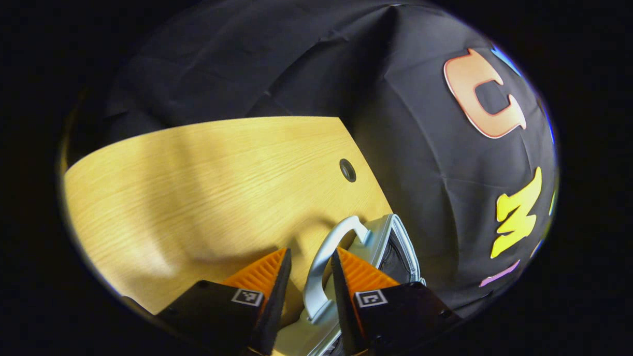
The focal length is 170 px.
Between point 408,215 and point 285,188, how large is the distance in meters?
0.417

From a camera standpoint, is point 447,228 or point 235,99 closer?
point 447,228

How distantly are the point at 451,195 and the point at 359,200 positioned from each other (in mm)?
287

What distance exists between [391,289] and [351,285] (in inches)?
0.96

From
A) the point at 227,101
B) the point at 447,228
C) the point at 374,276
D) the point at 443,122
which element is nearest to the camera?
the point at 374,276

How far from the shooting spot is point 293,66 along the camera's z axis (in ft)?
1.359

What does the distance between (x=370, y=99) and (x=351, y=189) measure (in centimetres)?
28.7

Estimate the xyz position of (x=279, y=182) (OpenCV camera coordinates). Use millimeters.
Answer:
(-43, 5, 191)

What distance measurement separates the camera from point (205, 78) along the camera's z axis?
1.064 feet

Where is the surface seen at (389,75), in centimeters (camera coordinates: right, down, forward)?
(19.1, -30.6, 32.6)

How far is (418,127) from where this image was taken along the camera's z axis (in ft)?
1.137

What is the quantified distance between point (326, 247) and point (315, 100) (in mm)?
490

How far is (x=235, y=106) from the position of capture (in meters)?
0.478

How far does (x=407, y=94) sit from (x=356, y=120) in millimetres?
173

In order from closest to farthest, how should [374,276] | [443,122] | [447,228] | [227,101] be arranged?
[374,276]
[443,122]
[447,228]
[227,101]

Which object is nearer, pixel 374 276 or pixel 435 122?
pixel 374 276

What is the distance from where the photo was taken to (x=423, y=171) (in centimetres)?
37.6

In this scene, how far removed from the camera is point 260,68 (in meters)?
0.370

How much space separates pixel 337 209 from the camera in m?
0.254

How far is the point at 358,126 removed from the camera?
439 mm

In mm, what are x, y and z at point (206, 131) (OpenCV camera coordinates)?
(-116, -57, 142)

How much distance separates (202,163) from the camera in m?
0.127

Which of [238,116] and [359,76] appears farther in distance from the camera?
[238,116]
